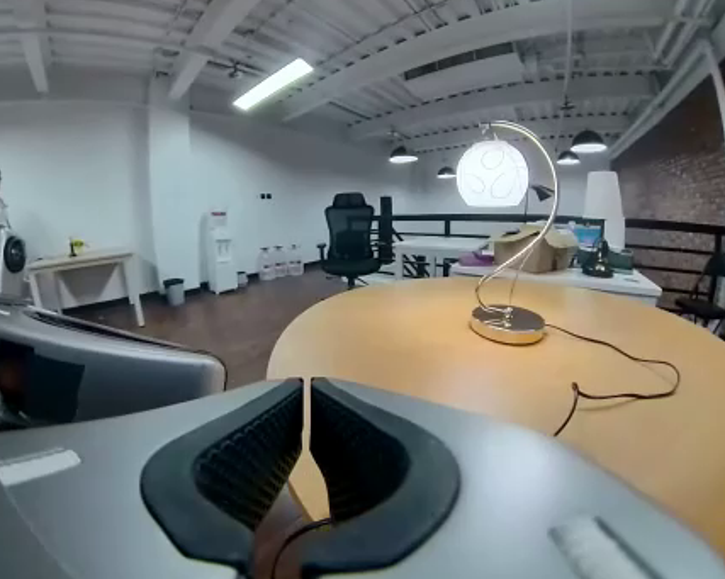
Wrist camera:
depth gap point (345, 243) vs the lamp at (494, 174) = 7.4 feet
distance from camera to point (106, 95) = 5.0 feet
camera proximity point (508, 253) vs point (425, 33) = Point (508, 253)
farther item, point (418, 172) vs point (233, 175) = Point (418, 172)
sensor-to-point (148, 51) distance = 4.6 feet
